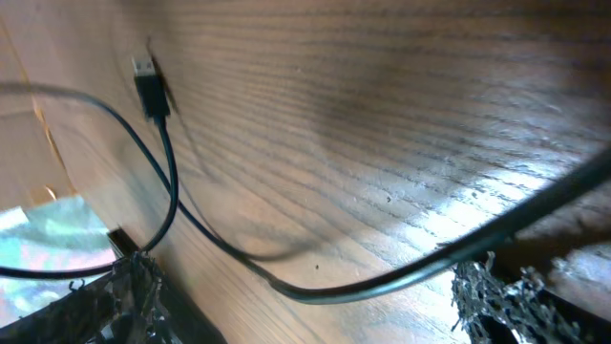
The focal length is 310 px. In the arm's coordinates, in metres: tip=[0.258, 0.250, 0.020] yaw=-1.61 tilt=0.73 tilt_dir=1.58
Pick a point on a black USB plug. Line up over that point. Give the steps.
Black USB plug: at (147, 79)
Spot straight below the gripper: (365, 231)
Gap right in the image ≈ -0.159 m
Gap up in the image ≈ 0.039 m
Image right, in the arm's axes = (cos(yaw), sin(yaw)) = (cos(-1.61), sin(-1.61)) = (-0.039, -0.999)
Image up, in the arm's axes = (-sin(yaw), cos(yaw)) = (0.999, -0.039)
Move = gap right · image right + gap up · image up = -0.159 · (-0.039, -0.999) + 0.039 · (0.999, -0.039) = (0.045, 0.157) m
New position = tip + move = (0.258, 0.250) + (0.045, 0.157) = (0.303, 0.407) m
Distance to move = √(0.045² + 0.157²) = 0.163 m
Already lined up (within 0.02 m)? 0.163 ≥ 0.02, so no
